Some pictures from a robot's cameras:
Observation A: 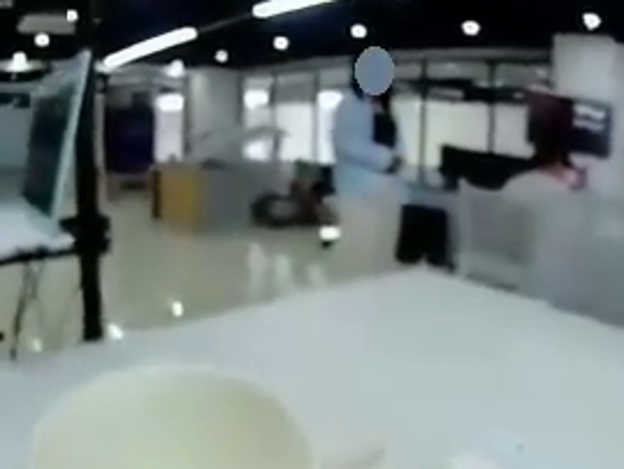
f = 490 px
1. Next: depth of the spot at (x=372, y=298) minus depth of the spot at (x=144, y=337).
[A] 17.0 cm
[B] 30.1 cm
[B]
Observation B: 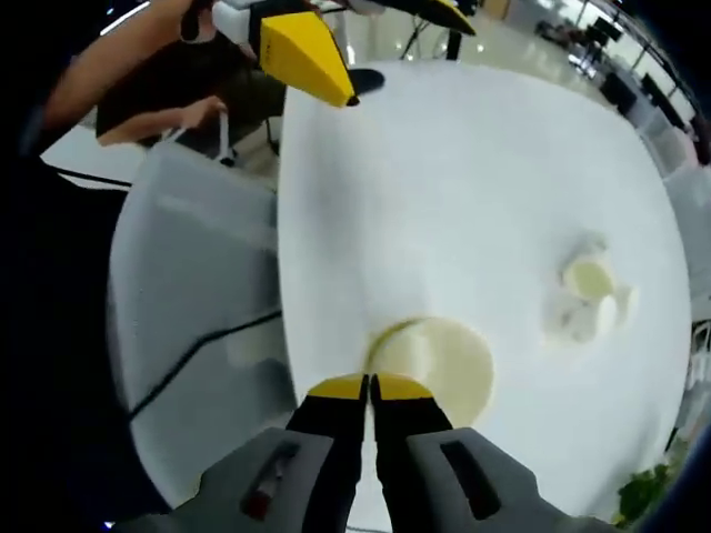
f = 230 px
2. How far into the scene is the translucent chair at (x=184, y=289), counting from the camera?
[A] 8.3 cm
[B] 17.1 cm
[B]
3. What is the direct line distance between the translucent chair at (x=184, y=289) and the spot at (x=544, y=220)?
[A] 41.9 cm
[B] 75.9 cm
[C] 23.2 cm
[A]
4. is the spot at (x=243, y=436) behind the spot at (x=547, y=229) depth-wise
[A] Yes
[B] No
[B]
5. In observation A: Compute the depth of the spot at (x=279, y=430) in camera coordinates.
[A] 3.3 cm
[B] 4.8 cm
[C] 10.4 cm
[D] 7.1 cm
[C]
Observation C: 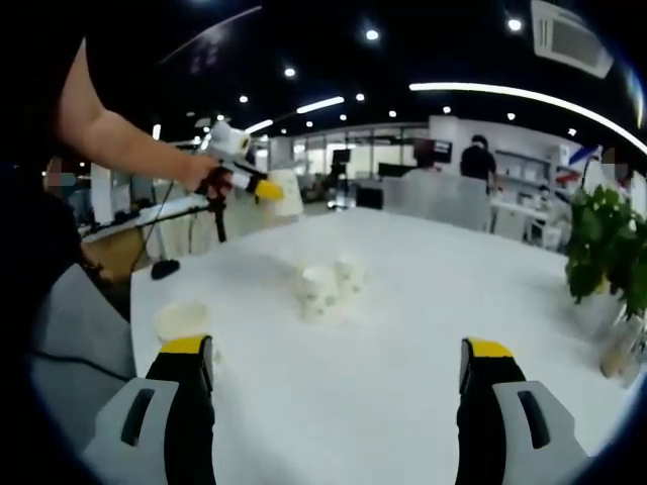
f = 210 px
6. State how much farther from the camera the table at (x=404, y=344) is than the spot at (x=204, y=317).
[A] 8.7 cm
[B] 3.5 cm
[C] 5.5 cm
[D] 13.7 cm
[A]
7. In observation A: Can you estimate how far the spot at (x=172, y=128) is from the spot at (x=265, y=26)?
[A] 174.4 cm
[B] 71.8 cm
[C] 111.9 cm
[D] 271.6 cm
[A]
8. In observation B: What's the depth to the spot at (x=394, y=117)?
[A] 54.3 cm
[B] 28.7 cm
[B]
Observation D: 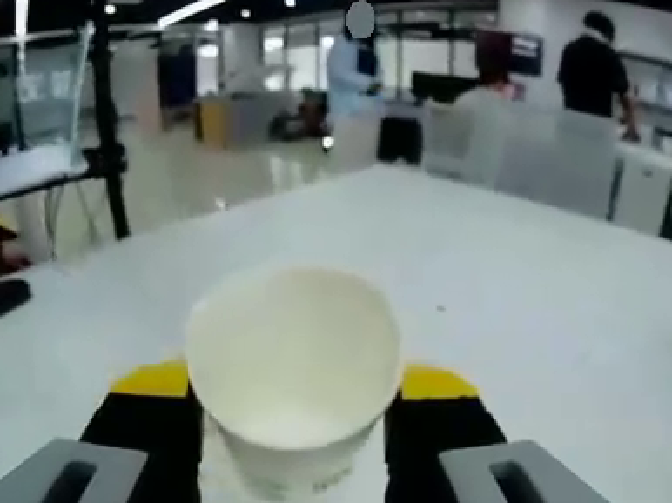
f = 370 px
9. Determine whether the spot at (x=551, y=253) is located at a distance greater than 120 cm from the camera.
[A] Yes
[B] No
[B]
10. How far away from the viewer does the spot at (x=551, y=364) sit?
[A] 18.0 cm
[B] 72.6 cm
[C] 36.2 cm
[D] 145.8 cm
[C]
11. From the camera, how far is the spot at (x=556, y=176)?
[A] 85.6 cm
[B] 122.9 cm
[A]
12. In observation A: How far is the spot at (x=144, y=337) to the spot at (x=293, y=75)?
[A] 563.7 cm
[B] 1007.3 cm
[A]
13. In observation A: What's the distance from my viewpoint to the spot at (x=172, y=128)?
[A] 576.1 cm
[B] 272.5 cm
[A]
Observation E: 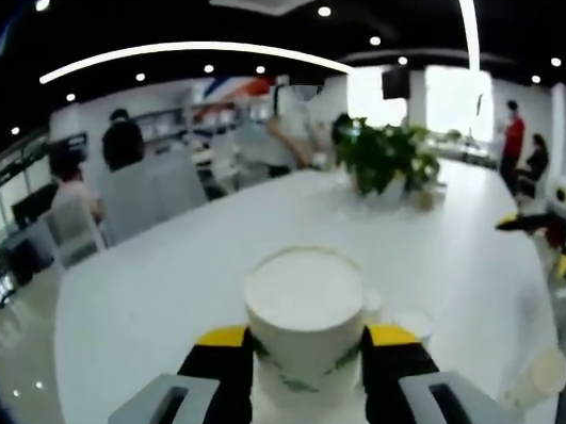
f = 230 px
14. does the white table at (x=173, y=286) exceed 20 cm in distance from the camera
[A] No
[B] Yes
[B]
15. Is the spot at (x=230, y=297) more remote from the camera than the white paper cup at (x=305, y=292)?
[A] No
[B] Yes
[B]
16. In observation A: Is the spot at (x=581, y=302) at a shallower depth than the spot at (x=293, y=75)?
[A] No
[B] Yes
[B]
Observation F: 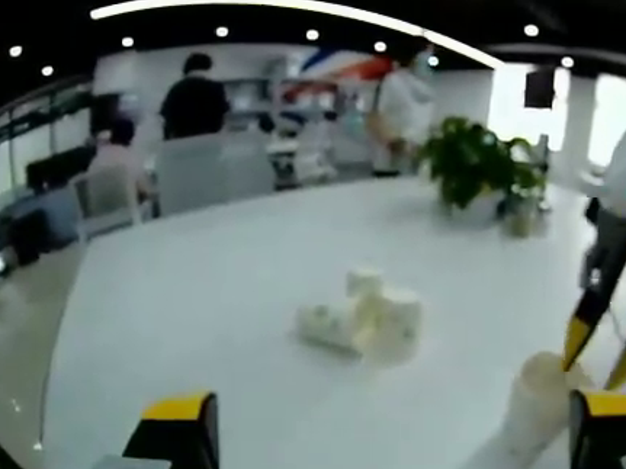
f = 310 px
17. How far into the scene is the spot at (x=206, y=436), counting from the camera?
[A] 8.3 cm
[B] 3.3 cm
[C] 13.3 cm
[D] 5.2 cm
[A]
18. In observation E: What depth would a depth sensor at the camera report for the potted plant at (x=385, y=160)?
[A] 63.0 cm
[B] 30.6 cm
[A]
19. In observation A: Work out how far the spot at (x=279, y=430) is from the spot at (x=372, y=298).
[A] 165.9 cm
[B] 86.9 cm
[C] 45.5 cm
[B]
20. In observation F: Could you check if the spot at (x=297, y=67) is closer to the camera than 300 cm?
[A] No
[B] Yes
[A]
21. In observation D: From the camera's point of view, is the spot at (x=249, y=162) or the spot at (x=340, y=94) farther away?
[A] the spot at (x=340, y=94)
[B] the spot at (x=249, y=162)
[B]
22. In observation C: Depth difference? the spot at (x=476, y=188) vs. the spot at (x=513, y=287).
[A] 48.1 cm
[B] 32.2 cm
[A]
